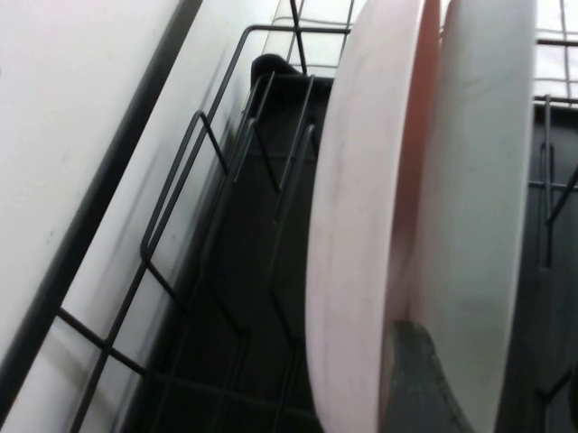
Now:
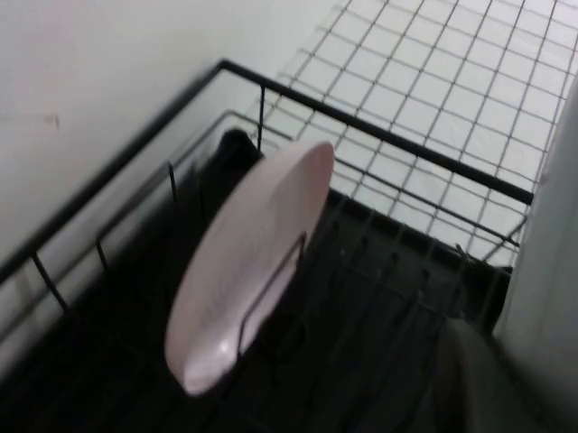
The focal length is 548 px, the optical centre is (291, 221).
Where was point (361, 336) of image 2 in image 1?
[552, 261]
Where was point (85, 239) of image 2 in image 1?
[128, 265]
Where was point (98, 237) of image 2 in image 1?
[145, 251]
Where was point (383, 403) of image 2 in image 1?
out of view
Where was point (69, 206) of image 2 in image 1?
[81, 218]
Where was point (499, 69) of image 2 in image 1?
out of view
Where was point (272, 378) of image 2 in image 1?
hidden
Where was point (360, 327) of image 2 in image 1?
[544, 249]
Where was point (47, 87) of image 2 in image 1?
out of view
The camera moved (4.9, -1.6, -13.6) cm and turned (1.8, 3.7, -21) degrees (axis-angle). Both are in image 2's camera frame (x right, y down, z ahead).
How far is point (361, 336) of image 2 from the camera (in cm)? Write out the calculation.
In image 1: (552, 261)
Lens distortion: small
Without the rotation = (552, 261) rotated by (-1.8, -3.7, 21) degrees = (478, 359)
Parallax in x = 478 - 361 = 117 px
Pixels from centre = 478 - 291 = 187 px
Depth = (focal length × move right - pixels from centre × move ahead) / parallax = (548 × 4.9 - 187 × (-13.6)) / 117 = (2685.2 - (-2543.2)) / 117 = 5228.4 / 117 = 44.7 cm
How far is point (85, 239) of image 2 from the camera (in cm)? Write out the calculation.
In image 1: (128, 265)
Lens distortion: small
Without the rotation = (128, 265) rotated by (-1.8, -3.7, 21) degrees = (81, 214)
Parallax in y = 214 - 239 = -25 px
Pixels from centre = 214 - 221 = -7 px
Depth = (focal length × move down - pixels from centre × move ahead) / parallax = (548 × (-1.6) - (-7) × (-13.6)) / (-25) = (-876.8 - 95.2) / (-25) = -972 / (-25) = 38.9 cm
